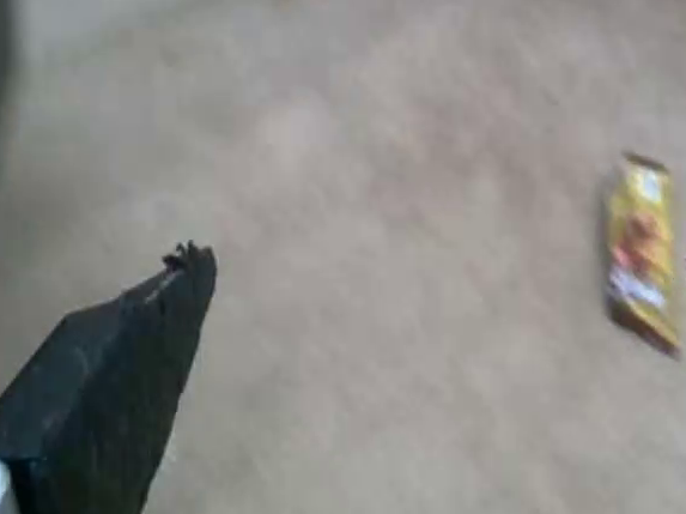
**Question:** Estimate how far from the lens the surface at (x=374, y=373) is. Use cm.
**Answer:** Somewhere near 45.0 cm.

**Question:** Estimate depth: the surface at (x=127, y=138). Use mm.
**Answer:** The surface at (x=127, y=138) sits about 564 mm away.

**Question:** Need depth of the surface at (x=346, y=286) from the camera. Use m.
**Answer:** It's about 0.497 m away.

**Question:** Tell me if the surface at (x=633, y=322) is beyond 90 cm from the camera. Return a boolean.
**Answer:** false

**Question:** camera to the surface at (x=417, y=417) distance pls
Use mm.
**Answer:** Roughly 432 mm from the viewpoint.

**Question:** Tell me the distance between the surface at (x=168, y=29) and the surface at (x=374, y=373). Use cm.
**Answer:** Best guess: 40.3 cm.

